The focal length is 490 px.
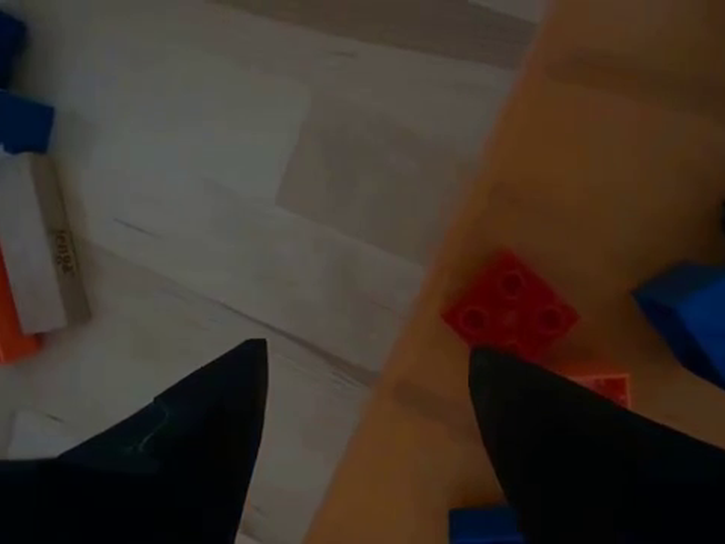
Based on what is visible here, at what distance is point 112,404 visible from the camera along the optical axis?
0.213m

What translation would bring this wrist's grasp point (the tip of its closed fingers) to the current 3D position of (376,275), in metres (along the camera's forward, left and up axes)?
(0.080, -0.003, 0.018)

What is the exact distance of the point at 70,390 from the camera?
0.708 feet

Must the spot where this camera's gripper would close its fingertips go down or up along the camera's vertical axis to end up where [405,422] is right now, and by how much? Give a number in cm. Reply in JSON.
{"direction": "down", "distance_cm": 4.0}

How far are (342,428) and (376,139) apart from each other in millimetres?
114

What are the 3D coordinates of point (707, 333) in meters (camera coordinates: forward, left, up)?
(0.143, -0.097, -0.017)

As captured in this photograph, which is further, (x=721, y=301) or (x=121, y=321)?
(x=121, y=321)

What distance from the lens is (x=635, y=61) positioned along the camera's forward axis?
16.9 cm

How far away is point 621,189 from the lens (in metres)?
0.174

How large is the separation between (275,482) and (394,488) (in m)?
0.050

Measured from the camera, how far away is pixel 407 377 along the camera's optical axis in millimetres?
191

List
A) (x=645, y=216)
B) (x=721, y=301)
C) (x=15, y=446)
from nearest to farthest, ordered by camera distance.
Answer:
(x=721, y=301), (x=645, y=216), (x=15, y=446)

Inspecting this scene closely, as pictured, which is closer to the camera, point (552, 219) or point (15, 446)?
point (552, 219)

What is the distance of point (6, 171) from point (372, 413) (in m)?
0.183

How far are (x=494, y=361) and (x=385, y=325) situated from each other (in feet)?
0.317

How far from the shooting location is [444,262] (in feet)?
0.607

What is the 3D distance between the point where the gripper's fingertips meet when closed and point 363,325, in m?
0.082

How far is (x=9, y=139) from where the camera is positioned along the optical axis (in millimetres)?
187

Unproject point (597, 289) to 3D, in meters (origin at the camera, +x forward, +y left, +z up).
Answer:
(0.178, -0.082, -0.006)

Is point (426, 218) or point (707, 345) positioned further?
point (426, 218)

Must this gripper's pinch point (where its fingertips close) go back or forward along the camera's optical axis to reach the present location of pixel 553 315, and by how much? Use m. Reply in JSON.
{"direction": "forward", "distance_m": 0.054}

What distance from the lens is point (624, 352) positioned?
178 mm

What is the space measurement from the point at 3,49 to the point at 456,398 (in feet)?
0.774

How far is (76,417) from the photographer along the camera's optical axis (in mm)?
217

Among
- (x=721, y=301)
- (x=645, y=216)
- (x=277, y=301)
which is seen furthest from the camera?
(x=277, y=301)

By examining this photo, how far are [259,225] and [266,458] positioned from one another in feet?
0.320

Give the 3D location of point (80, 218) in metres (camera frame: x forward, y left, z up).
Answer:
(0.207, 0.124, 0.024)
